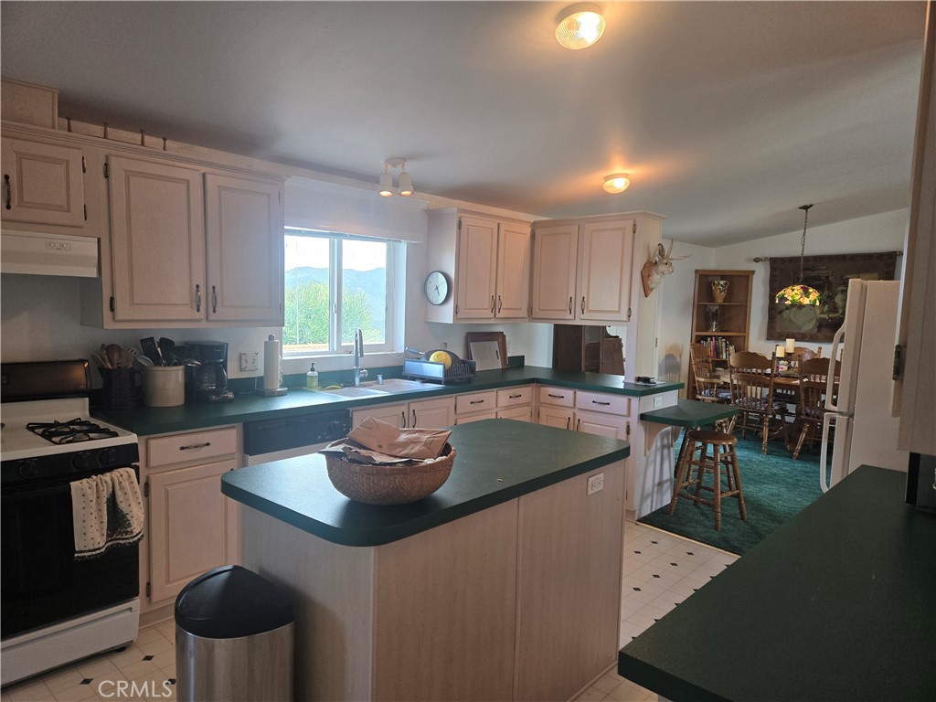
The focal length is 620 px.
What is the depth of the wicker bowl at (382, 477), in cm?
180.4
